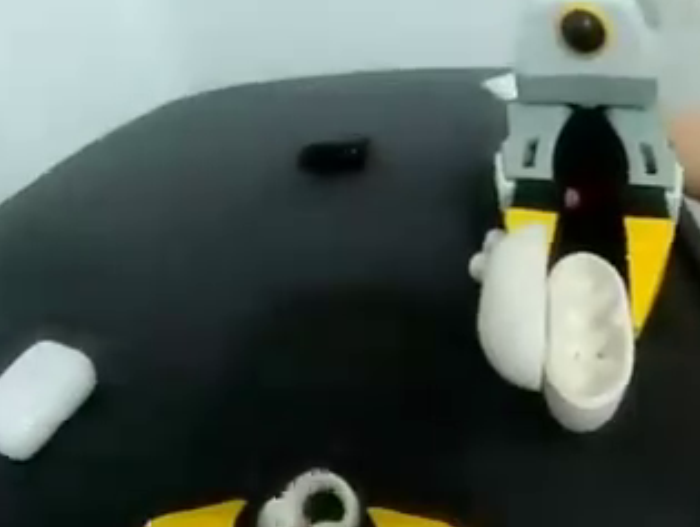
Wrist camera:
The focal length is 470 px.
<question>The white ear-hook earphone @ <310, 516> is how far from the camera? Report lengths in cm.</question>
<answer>10.3 centimeters</answer>
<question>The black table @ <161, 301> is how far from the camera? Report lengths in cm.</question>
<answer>23.1 centimeters</answer>
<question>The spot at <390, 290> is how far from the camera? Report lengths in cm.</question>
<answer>21.5 centimeters</answer>
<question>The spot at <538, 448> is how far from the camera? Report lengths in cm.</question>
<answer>13.3 centimeters</answer>
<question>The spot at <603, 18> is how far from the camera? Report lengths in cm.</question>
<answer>17.3 centimeters</answer>
